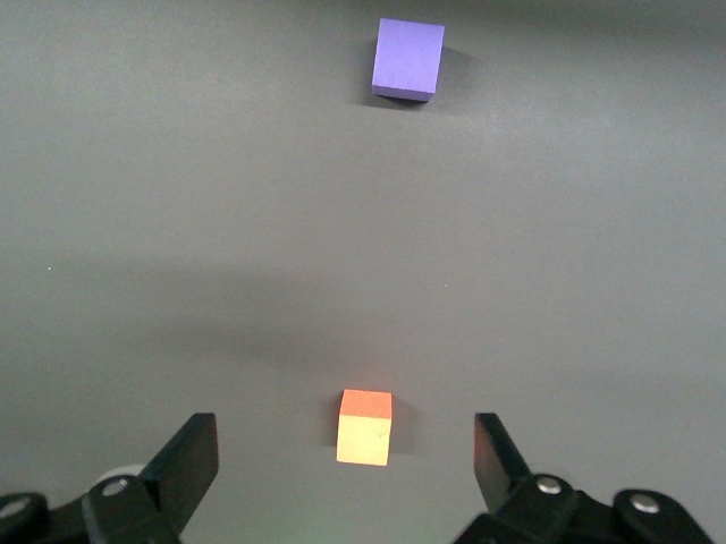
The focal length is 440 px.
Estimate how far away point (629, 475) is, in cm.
56.4
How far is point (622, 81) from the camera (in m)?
0.460
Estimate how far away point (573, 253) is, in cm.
50.3
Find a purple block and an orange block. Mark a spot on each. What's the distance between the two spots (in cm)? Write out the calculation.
Purple block: at (407, 59), depth ≈ 41.1 cm
Orange block: at (365, 427), depth ≈ 50.1 cm
Offset in the image plane ≈ 38.0 cm
Depth offset = 50.1 − 41.1 = 9.0 cm
Total distance = √(offset in the image plane² + depth offset²) = √(38.0² + 9.0²) = 39.1 cm
